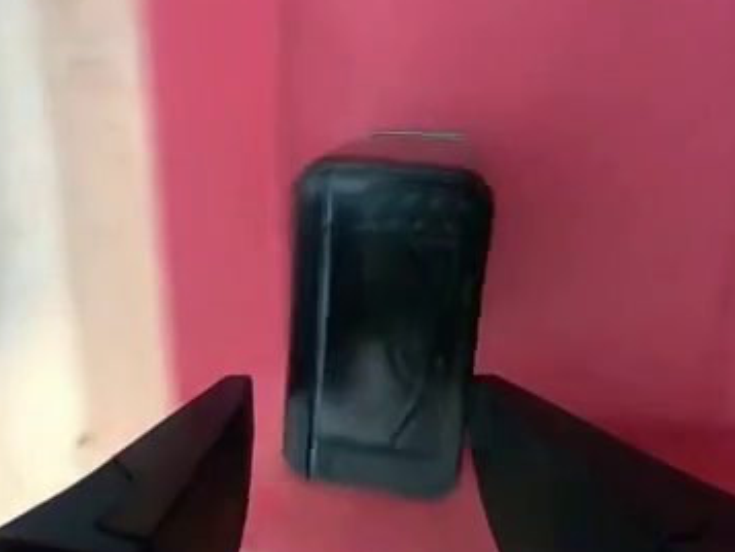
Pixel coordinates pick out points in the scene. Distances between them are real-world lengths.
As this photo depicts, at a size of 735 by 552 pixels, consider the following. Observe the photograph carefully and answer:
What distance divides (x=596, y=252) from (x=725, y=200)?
0.032 m

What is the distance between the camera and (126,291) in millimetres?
194

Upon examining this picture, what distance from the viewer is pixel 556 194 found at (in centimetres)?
17.6

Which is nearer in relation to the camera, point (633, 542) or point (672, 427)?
point (633, 542)

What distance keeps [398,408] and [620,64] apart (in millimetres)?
109

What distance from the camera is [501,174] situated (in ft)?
0.578

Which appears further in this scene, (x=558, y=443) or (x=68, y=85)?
(x=68, y=85)

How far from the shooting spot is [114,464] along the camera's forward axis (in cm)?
6.9

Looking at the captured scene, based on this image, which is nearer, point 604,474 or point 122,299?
point 604,474

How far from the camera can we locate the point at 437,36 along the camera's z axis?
0.556 feet

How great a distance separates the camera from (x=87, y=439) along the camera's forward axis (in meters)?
0.208

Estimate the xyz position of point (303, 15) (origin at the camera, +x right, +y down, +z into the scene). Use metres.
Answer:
(-0.017, -0.066, 0.171)

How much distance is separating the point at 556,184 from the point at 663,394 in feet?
0.210

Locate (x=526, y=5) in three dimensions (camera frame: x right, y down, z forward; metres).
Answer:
(0.037, -0.065, 0.166)

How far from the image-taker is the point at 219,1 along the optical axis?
0.171 meters

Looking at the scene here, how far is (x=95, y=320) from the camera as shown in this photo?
0.197m

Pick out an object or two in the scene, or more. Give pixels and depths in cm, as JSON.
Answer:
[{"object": "dark grey rectangular tin", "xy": [388, 324], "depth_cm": 10.4}]
